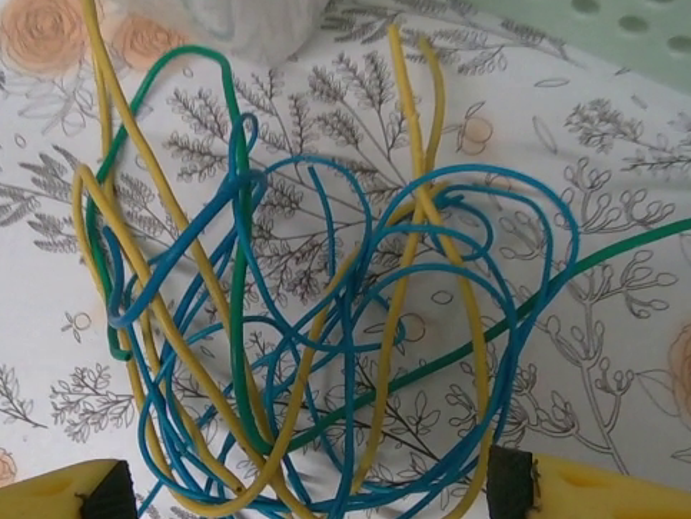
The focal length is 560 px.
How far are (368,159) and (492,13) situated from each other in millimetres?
66

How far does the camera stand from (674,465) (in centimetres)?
16.8

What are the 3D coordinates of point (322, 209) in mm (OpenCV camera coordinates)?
(-8, -16, 185)

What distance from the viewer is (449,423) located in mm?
172

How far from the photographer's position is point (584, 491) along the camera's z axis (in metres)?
0.08

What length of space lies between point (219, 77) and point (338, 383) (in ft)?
0.37

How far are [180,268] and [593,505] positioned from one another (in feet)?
0.47

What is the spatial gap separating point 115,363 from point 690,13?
19.5cm

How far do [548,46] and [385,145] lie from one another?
2.56 inches

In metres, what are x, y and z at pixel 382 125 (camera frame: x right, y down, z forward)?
(0.012, -0.045, 0.191)

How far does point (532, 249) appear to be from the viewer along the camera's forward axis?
181 millimetres

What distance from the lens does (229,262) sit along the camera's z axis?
0.18m

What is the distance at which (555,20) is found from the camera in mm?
182

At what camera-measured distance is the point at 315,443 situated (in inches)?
6.74

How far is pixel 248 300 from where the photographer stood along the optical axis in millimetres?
180

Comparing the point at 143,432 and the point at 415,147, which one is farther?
the point at 415,147

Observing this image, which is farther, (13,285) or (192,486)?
(13,285)

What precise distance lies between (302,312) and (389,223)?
0.04m

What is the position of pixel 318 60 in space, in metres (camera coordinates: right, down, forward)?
(-0.010, -0.069, 0.196)

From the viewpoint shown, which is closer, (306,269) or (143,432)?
(143,432)

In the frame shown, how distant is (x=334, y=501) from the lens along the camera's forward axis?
0.14 meters
